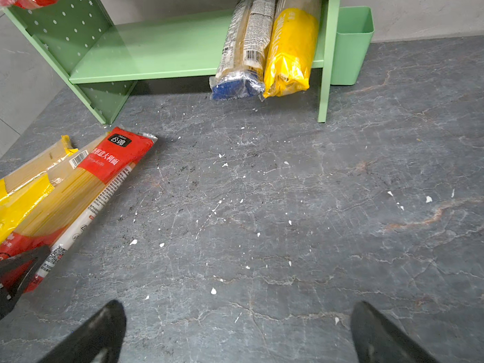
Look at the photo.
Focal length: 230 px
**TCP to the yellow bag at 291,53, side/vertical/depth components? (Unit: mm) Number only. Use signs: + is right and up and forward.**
[69, 87, 257]

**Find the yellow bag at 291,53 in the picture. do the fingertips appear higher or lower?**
lower

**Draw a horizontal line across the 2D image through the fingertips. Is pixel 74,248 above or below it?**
above

